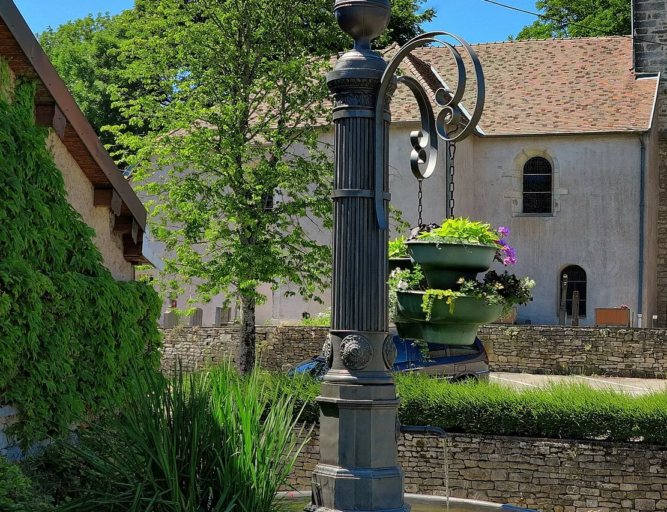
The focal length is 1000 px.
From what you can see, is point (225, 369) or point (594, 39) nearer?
point (225, 369)

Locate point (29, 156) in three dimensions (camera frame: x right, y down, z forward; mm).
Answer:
(-2747, -909, 9321)

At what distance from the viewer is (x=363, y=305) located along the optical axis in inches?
259

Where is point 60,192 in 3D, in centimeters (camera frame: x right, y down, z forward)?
(-261, -62, 988)

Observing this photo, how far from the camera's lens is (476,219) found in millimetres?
29694

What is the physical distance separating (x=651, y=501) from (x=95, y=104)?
31.3 m

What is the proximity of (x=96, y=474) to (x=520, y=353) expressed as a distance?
60.9 feet

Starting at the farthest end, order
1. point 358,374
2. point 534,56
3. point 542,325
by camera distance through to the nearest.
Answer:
1. point 534,56
2. point 542,325
3. point 358,374

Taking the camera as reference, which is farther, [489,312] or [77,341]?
[77,341]

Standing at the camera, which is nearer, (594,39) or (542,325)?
(542,325)

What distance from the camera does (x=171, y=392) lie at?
6.58m

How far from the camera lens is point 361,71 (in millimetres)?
6597

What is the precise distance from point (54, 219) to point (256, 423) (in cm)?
418

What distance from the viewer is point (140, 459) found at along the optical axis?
6.32 meters

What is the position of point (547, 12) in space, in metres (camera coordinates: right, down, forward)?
(9.56, -10.91, 43.68)

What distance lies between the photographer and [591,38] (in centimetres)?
3159

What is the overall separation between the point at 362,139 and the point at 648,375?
18224 mm

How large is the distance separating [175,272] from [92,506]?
15366 millimetres

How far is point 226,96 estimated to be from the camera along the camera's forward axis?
2175cm

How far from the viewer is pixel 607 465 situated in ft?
44.4

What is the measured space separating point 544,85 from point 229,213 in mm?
13086

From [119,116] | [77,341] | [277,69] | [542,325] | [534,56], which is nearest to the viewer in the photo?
[77,341]

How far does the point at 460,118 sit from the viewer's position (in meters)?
6.58
